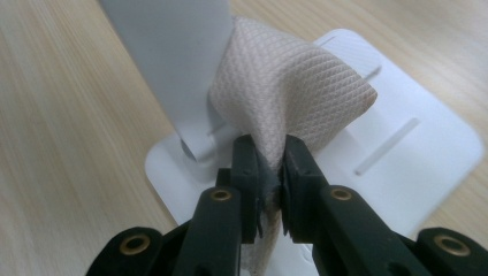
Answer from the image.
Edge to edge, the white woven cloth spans 4.2 cm.
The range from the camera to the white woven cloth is 8.9 cm.
